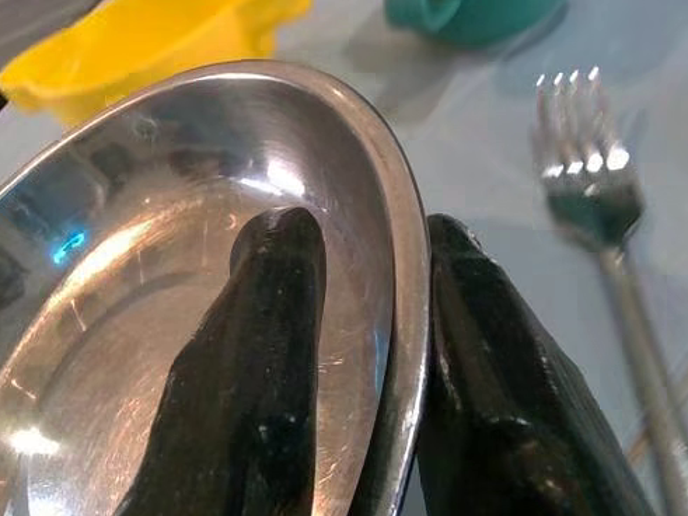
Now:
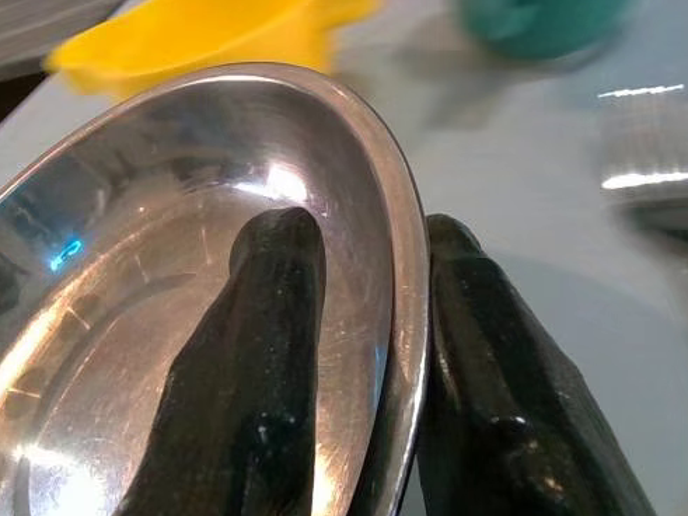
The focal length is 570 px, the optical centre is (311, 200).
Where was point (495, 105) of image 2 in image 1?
[434, 97]
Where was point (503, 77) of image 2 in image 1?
[445, 67]
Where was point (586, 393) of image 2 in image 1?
on the gripper
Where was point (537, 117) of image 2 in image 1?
[473, 107]
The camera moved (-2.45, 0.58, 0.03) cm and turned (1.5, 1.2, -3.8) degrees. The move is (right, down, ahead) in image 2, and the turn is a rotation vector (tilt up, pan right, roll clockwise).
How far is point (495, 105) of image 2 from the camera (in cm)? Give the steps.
In image 1: (434, 97)
Lens distortion: small
Without the rotation = (434, 97) rotated by (-1.5, -1.2, 3.8) degrees = (427, 121)
Parallax in x = 427 − 495 = -68 px
Pixels from centre = 427 − 311 = 116 px
Depth = (focal length × move right − pixels from centre × move ahead) ÷ parallax = (570 × (-2.45) − 116 × 0.03) ÷ (-68) = (-1396.5 − 3.48) ÷ (-68) = -1399.98 ÷ (-68) = 20.6 cm
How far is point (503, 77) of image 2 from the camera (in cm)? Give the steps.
In image 1: (445, 67)
Lens distortion: small
Without the rotation = (445, 67) rotated by (-1.5, -1.2, 3.8) degrees = (440, 92)
Parallax in x = 440 − 503 = -63 px
Pixels from centre = 440 − 311 = 129 px
Depth = (focal length × move right − pixels from centre × move ahead) ÷ parallax = (570 × (-2.45) − 129 × 0.03) ÷ (-63) = (-1396.5 − 3.87) ÷ (-63) = -1400.37 ÷ (-63) = 22.2 cm
